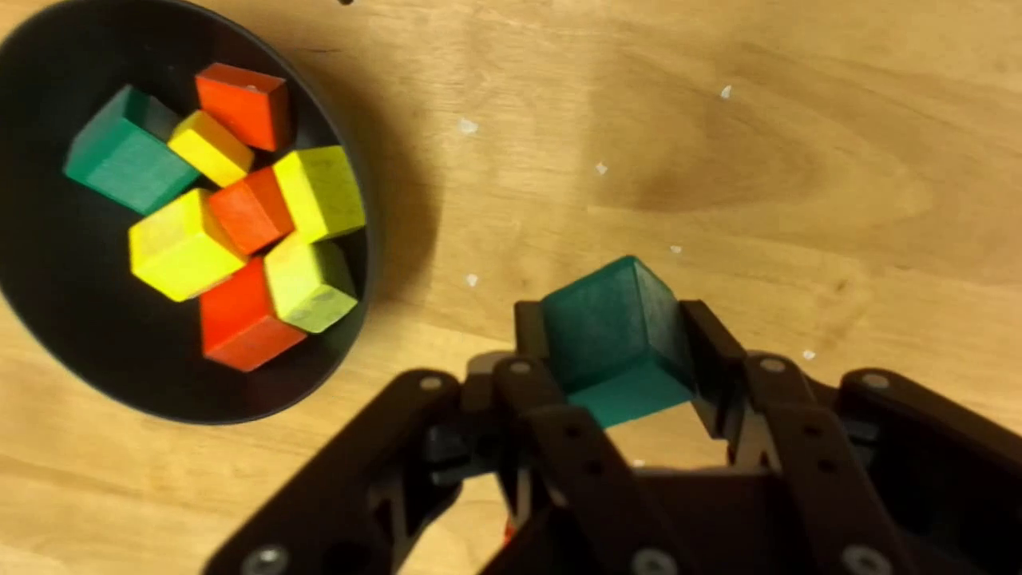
1. Turning the image 90 degrees counterclockwise, in which half would the orange-red block @ (246, 336) land, bottom or top?
bottom
2. In image coordinates where y increases downward, which object has the bigger y value: the green block @ (122, 162) or the large yellow block @ (186, 258)?
the large yellow block
3. With y pointing up, when moving the mouse from the green block @ (122, 162) to the large yellow block @ (186, 258), is the vertical offset negative or positive?
negative
